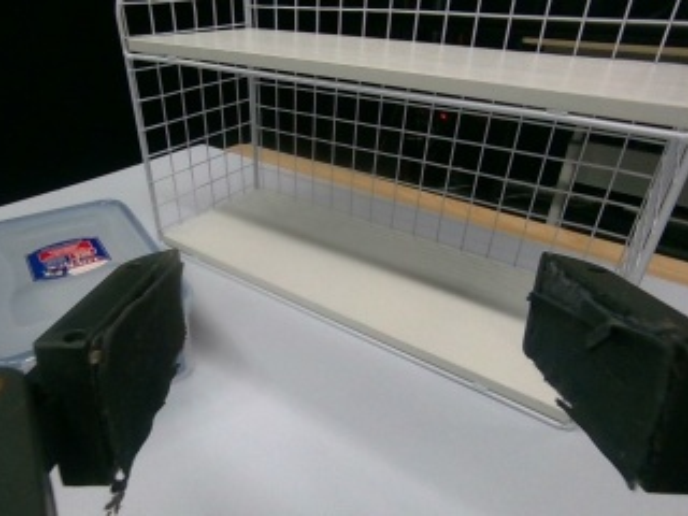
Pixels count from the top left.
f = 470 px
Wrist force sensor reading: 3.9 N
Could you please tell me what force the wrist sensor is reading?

The wrist force sensor is reading 3.9 N.

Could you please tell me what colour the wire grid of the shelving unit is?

The wire grid is white.

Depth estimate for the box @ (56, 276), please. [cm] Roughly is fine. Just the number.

30

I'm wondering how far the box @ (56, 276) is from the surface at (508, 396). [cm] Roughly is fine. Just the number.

31

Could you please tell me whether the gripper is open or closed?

The gripper is open, with a wide gap between its two fingers.

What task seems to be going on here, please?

The robot may be about to move the plastic container onto or near the wire shelf, though it isn't holding anything yet.

